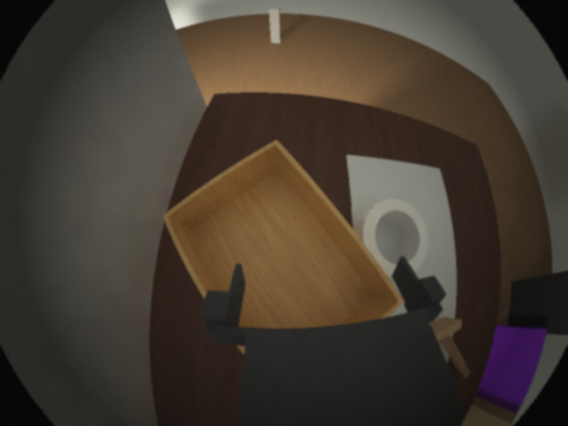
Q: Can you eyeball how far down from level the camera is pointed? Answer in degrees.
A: 73
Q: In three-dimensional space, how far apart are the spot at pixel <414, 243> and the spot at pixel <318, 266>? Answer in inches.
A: 6
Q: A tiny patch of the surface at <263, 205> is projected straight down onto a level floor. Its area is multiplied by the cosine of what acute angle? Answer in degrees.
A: 0
